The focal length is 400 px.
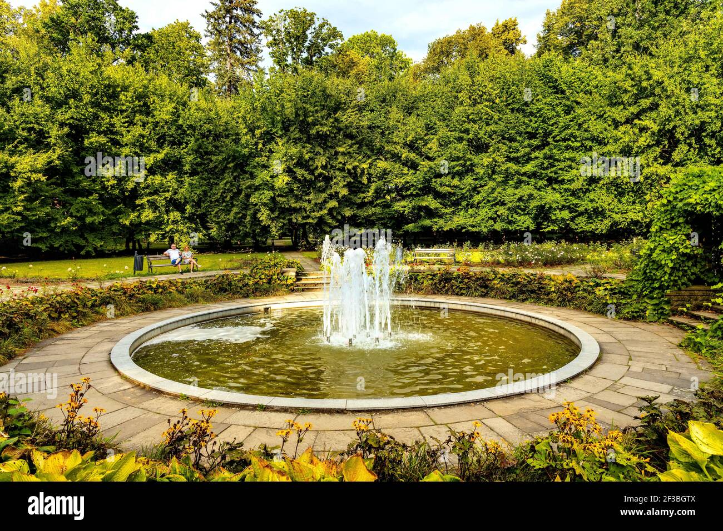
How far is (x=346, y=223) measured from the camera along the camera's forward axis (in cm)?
3080

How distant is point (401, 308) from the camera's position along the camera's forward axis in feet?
41.1

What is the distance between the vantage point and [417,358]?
293 inches

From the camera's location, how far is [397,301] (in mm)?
13000

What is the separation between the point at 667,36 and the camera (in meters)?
27.9

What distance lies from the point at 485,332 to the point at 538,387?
3841mm

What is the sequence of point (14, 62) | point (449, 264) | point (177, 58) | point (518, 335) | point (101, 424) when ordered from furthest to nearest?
point (177, 58), point (14, 62), point (449, 264), point (518, 335), point (101, 424)

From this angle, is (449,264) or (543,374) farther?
(449,264)

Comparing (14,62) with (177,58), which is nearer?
(14,62)

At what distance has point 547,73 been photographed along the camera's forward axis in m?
28.5

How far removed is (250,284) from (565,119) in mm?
25062

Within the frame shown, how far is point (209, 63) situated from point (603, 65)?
3742 centimetres

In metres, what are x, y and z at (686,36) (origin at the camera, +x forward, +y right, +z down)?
(24.34, 19.98, -14.07)

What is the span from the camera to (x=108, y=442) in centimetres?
387

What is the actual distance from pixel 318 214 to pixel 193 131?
11204mm

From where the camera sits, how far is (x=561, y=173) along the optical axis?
26.8 m

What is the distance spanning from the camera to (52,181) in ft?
80.3

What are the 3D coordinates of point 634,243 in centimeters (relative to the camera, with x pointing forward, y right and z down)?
(1909, 1315, -106)

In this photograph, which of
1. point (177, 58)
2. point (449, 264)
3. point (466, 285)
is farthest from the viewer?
point (177, 58)

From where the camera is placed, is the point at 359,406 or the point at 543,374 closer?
the point at 359,406

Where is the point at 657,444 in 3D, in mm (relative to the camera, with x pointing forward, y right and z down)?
(3533, 2642, 1600)
